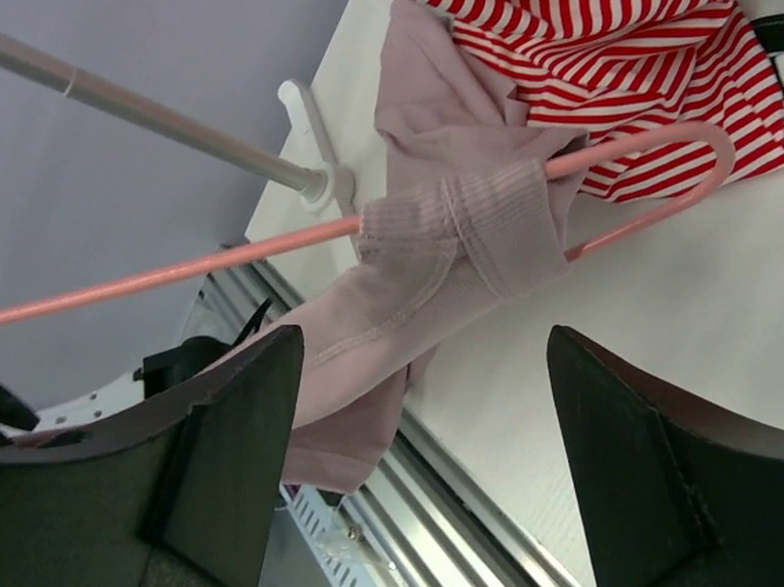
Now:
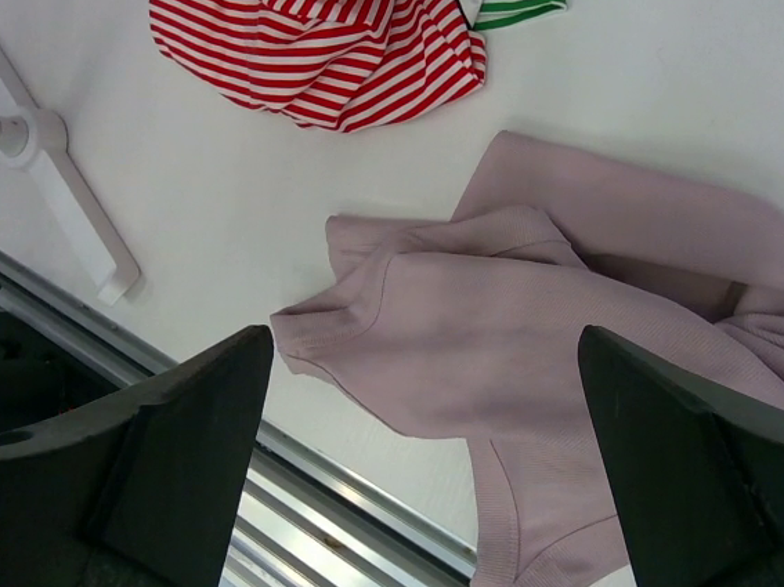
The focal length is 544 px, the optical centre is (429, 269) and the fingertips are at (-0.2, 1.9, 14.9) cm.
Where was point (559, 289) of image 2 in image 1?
out of view
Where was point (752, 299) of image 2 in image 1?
out of view
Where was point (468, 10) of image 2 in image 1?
out of view
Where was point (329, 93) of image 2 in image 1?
[606, 160]
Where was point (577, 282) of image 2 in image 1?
out of view
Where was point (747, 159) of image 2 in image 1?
out of view
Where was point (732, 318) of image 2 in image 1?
out of view
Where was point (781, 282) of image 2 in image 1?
out of view
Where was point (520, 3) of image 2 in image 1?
out of view
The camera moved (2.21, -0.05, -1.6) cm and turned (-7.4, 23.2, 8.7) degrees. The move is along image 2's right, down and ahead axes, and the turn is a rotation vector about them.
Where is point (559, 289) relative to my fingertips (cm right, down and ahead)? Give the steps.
In image 1: out of view, so can't triangulate
Estimated depth ≈ 27.4 cm
Right of the camera = (x - centre x) × depth / focal length = (559 - 429) × 27.4 / 544 = 6.5 cm
Down from the camera = (y - centre y) × depth / focal length = (289 - 269) × 27.4 / 544 = 1.0 cm
Offset = (right, down, depth) - fingertips = (6.5, 1.0, 27.4) - (-0.2, 1.9, 14.9) = (6.7, -0.9, 12.5) cm
Is that point where the fingertips would close? no
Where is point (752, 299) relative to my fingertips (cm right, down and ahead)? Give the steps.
In image 1: out of view, so can't triangulate
Estimated depth ≈ 27.3 cm
Right of the camera ≈ 16.4 cm
Down from the camera ≈ 1.5 cm
Offset = (right, down, depth) - fingertips = (16.4, 1.5, 27.3) - (-0.2, 1.9, 14.9) = (16.6, -0.4, 12.4) cm
Is that point where the fingertips would close? no
